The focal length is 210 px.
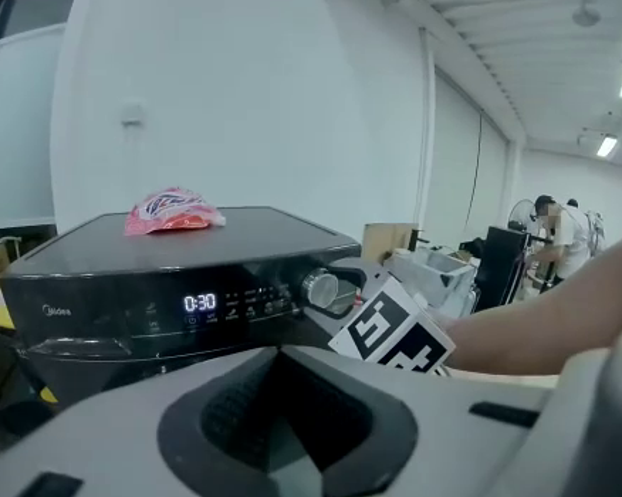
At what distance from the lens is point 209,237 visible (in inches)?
13.69

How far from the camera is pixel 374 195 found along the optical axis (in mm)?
1405

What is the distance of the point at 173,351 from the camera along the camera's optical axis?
0.242 m

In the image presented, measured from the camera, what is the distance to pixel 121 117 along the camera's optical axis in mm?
570

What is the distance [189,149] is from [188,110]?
7.03 inches

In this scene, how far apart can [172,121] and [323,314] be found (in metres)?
0.949

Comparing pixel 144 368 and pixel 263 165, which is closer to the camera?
pixel 144 368

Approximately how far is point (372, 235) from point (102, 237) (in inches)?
57.00

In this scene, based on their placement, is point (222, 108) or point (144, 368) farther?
point (222, 108)

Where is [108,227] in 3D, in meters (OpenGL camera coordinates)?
(-0.459, 0.042, -0.356)

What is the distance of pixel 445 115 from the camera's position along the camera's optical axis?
72.97 inches

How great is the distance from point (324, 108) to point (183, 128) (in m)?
0.731

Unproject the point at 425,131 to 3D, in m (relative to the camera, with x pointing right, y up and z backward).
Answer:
(0.934, 0.901, -1.505)

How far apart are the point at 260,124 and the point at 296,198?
0.416m

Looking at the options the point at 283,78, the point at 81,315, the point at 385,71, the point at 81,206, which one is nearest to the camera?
the point at 81,315

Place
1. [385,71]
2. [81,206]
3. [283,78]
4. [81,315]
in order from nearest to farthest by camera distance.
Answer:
1. [81,315]
2. [81,206]
3. [283,78]
4. [385,71]

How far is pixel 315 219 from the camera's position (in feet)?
4.008

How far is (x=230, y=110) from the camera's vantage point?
2.626 feet

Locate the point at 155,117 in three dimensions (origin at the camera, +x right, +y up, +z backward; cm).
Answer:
(-63.1, 55.4, -64.8)

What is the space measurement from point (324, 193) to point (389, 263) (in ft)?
2.382

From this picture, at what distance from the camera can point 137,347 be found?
0.215m

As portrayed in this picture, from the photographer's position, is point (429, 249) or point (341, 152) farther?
point (429, 249)

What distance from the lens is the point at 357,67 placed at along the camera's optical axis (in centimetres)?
104.8
